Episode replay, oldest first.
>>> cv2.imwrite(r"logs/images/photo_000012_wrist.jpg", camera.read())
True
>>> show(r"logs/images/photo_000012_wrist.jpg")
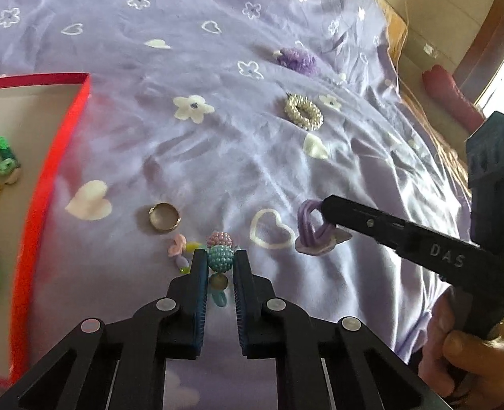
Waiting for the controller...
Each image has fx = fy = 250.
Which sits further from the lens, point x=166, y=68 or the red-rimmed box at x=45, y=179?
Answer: point x=166, y=68
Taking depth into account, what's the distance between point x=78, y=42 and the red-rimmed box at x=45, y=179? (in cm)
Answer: 24.8
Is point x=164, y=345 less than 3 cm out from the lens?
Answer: No
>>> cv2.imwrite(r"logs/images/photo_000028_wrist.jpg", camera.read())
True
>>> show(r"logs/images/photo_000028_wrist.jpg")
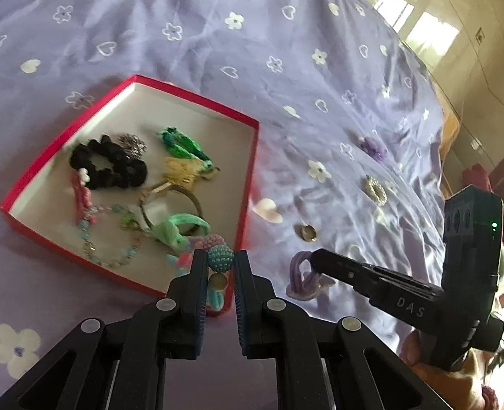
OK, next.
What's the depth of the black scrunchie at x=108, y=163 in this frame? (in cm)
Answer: 22.6
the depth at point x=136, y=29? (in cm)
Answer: 33.6
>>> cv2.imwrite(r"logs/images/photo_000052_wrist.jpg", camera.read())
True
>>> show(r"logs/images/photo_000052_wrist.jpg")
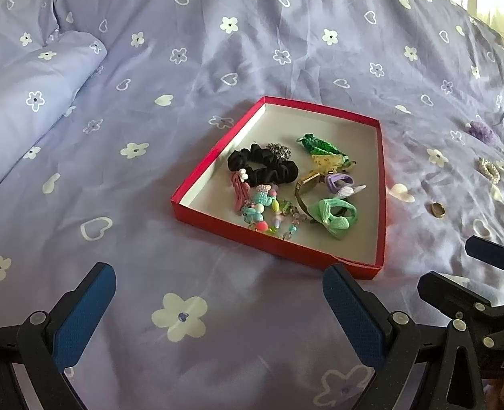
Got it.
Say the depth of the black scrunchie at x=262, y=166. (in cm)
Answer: 31.2
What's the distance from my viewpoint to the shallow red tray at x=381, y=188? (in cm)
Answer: 26.7
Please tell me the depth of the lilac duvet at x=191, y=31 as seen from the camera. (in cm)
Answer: 45.0
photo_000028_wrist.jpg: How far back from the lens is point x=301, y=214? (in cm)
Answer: 31.8
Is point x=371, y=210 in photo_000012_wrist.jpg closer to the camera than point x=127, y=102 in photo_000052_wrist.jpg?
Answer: Yes
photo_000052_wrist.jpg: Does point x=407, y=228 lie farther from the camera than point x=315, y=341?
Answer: Yes
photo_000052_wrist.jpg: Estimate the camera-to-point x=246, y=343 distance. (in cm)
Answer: 15.8
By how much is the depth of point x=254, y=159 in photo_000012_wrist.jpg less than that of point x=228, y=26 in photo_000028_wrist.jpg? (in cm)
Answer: 19.1
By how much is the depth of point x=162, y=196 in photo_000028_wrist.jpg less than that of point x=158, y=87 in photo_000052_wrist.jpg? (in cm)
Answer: 20.9
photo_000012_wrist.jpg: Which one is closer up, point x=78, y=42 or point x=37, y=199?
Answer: point x=37, y=199
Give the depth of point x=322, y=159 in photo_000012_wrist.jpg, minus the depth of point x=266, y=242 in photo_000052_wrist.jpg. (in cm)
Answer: 6.3
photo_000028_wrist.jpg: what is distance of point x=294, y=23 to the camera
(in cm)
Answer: 48.2
